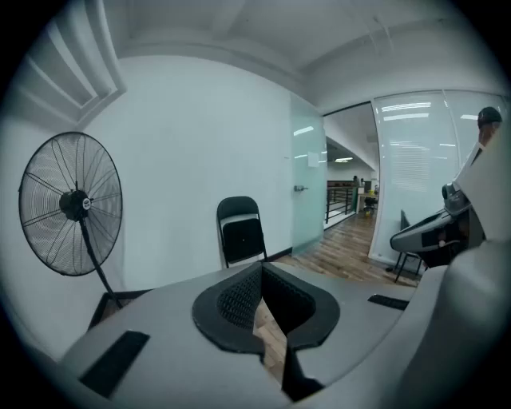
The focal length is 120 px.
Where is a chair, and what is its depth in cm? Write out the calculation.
Pixel: (242, 232)
Opposite edges: (219, 233), (261, 228)
Apparent size = √((261 − 219)² + (233 − 228)²) = 42 px
Actual size ≈ 43.7 cm
Distance from the camera = focal length × actual size ÷ apparent size = 120 × 43.7 ÷ 42 = 124.9 cm
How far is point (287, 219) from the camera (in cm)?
165.5
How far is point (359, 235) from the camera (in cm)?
212.3
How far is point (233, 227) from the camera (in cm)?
113.7
